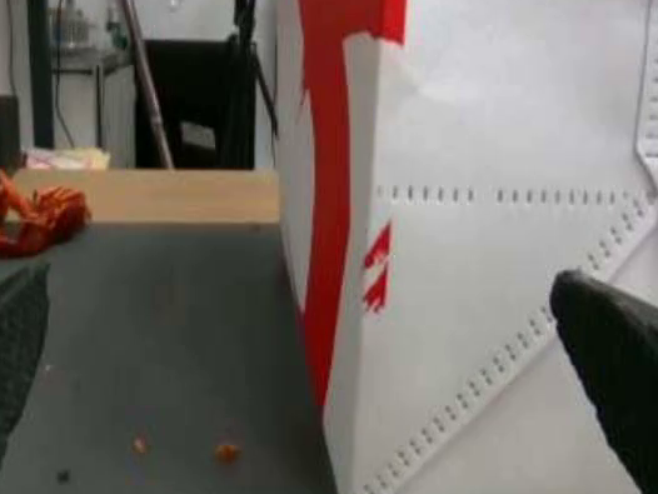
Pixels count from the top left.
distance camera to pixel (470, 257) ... 19 cm.
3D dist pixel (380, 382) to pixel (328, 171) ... 6 cm.
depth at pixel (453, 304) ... 19 cm.
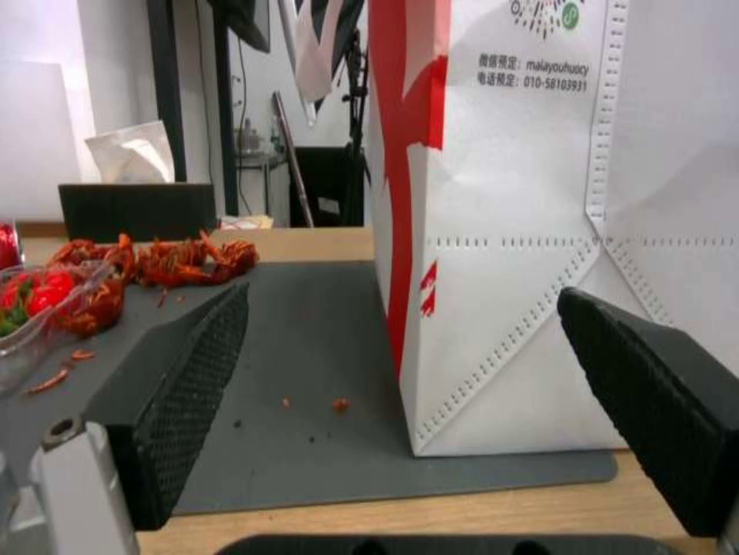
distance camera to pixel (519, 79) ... 16 cm.
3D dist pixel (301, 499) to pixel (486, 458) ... 10 cm.
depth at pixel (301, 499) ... 19 cm.
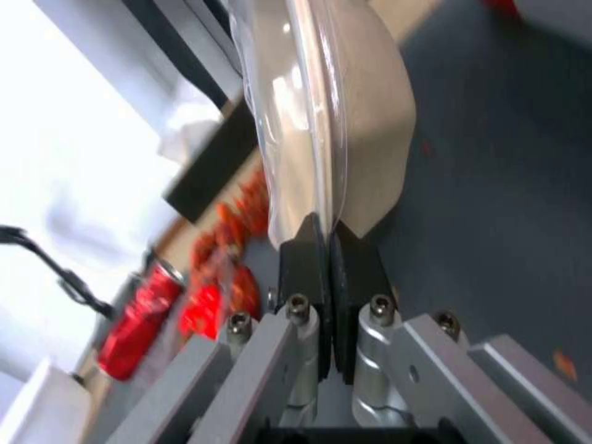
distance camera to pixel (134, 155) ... 64 cm.
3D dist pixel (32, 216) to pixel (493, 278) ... 96 cm.
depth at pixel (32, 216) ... 73 cm.
